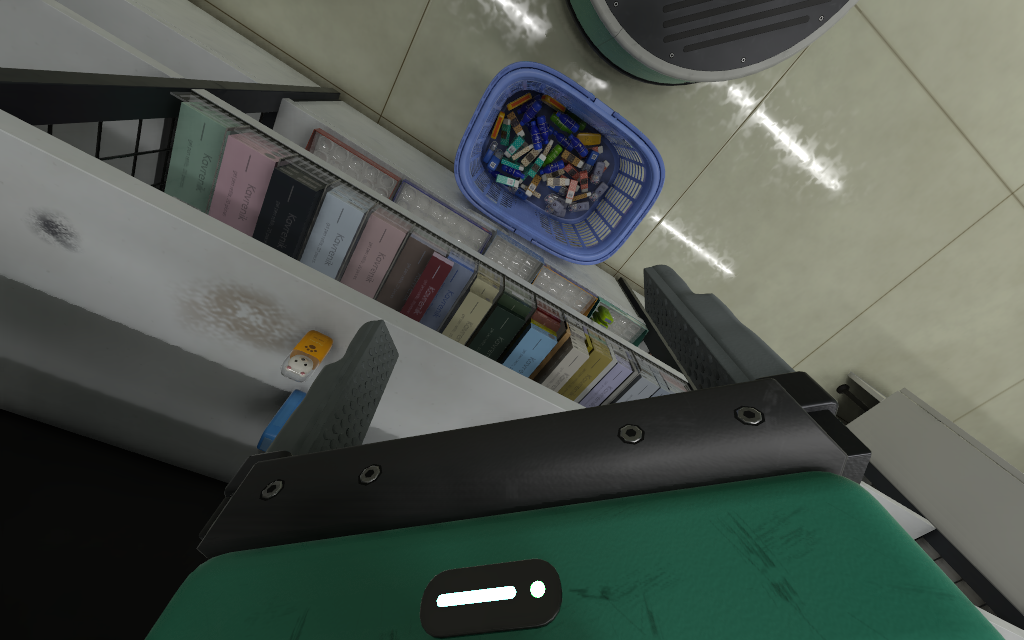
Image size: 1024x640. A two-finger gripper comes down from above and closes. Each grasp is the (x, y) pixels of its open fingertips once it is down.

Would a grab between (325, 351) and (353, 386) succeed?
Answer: No

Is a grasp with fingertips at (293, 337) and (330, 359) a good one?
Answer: Yes

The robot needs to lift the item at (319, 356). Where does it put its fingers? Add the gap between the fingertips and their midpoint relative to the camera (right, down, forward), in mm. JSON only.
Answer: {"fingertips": [[296, 331], [326, 368]], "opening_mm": 45, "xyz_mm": [-183, 28, 347]}

